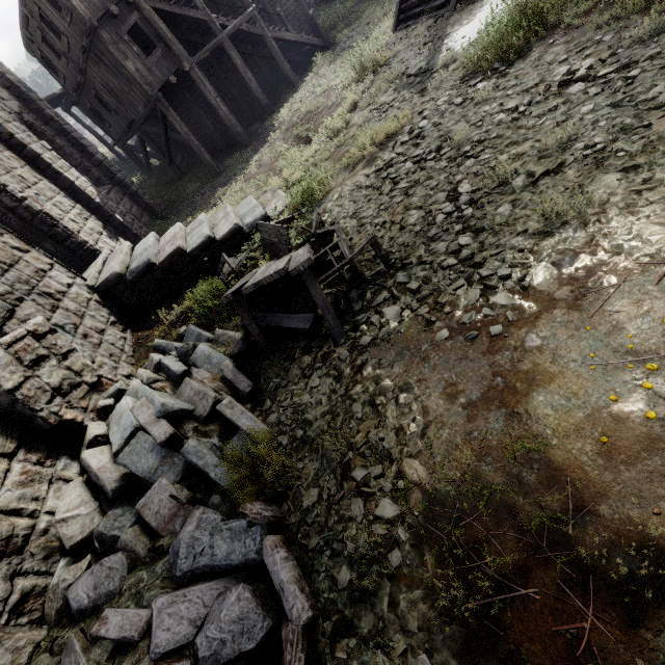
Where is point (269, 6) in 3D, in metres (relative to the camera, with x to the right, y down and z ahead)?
(-3.58, -18.55, 18.94)

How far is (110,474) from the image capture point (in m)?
4.24

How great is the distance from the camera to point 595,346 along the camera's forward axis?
2738mm

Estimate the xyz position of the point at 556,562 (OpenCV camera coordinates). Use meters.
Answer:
(1.45, 1.49, 2.15)

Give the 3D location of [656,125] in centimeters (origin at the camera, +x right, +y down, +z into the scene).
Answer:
(355, -227, 365)

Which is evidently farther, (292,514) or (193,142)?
(193,142)

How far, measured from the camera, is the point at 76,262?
9.24 m

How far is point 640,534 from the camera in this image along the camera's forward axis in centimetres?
202

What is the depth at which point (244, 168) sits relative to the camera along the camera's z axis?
15391 millimetres

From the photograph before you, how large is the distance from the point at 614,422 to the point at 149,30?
20.7 meters

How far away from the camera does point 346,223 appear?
6344 millimetres

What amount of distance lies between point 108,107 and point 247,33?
883 centimetres

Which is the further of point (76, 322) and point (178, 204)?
point (178, 204)

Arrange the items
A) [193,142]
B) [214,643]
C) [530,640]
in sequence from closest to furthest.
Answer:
1. [530,640]
2. [214,643]
3. [193,142]

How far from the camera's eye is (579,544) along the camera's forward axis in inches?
84.2

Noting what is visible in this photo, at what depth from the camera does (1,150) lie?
916 centimetres

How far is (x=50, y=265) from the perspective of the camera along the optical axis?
291 inches

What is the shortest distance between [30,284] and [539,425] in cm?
867

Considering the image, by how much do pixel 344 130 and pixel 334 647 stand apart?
35.1ft

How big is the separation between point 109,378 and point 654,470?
7169mm

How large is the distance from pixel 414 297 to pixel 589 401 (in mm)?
2150

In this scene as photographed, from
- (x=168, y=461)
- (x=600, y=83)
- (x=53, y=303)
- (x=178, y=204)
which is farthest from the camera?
(x=178, y=204)

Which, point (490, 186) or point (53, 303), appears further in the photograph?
point (53, 303)
